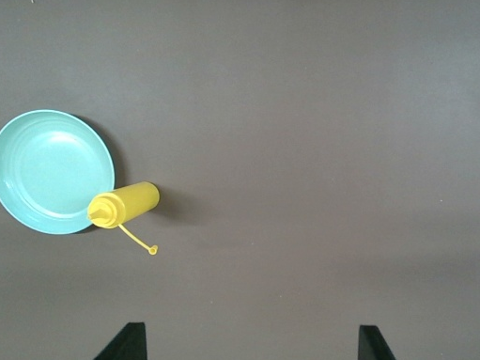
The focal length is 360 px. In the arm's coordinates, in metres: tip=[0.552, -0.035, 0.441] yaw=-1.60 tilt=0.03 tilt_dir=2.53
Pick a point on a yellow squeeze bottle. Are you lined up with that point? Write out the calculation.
Yellow squeeze bottle: pixel (111, 209)
Spot straight below the gripper: (274, 199)
Gap right in the picture ≈ -0.201 m
Gap up in the picture ≈ 0.011 m (measured in the arm's xy plane; from this camera angle, the point appears below the landing spot)
Picture right, in the arm's axes = (cos(yaw), sin(yaw)) = (cos(-1.60), sin(-1.60)) = (-0.029, -1.000)
Picture up, in the arm's axes = (-sin(yaw), cos(yaw)) = (1.000, -0.029)
Move = gap right × picture right + gap up × picture up = -0.201 × (-0.029, -1.000) + 0.011 × (1.000, -0.029) = (0.017, 0.201) m
Target = tip + move = (0.552, -0.035) + (0.017, 0.201) = (0.569, 0.166) m
Length of the move = √(0.017² + 0.201²) = 0.202 m
Lined up (within 0.02 m)? 0.202 ≥ 0.02, so no
